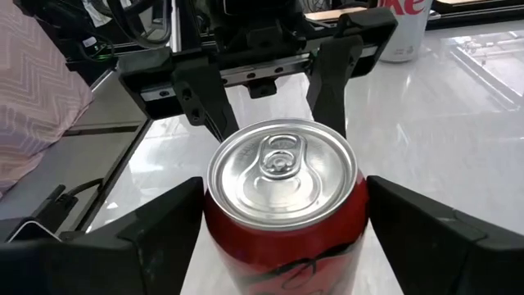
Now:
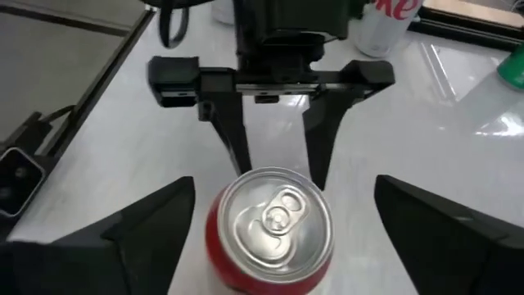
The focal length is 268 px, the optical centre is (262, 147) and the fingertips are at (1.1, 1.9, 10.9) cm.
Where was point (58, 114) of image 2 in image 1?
[85, 186]
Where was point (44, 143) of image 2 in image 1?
[71, 218]
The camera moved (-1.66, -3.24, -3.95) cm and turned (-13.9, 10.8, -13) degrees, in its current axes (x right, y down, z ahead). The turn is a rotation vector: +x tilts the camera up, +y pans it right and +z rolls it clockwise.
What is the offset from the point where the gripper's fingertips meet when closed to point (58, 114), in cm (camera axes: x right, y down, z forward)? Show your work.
Match in image 1: (85, 186)
Lens distortion: small
Without the rotation = (85, 186) rotated by (13.9, -10.8, 13) degrees = (1, 67)
Disparity in x = 1 - 58 = -57 px
Pixels from centre = 1 - 262 = -261 px
Depth = (focal length * move right - pixels from centre * move ahead) / disparity = (268 * (-1.66) - (-261) * (-3.95)) / (-57) = (-444.88 - 1030.95) / (-57) = -1475.83 / (-57) = 25.9 cm
Right of the camera ~ -19.9 cm
Down from the camera ~ -3.3 cm
Offset = (right, down, depth) - fingertips = (-19.9, -3.3, 25.9) - (1.1, 1.9, 10.9) = (-21.0, -5.2, 15.0) cm
Is that point where the fingertips would close? no
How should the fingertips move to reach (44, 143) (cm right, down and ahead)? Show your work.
Match in image 1: (71, 218)
Lens distortion: small
Without the rotation = (71, 218) rotated by (13.9, -10.8, 13) degrees = (-20, 101)
Disparity in x = -20 - 44 = -64 px
Pixels from centre = -20 - 262 = -282 px
Depth = (focal length * move right - pixels from centre * move ahead) / disparity = (268 * (-1.66) - (-282) * (-3.95)) / (-64) = (-444.88 - 1113.9) / (-64) = -1558.78 / (-64) = 24.4 cm
Right of the camera ~ -20.1 cm
Down from the camera ~ -0.3 cm
Offset = (right, down, depth) - fingertips = (-20.1, -0.3, 24.4) - (1.1, 1.9, 10.9) = (-21.2, -2.2, 13.5) cm
Is that point where the fingertips would close? no
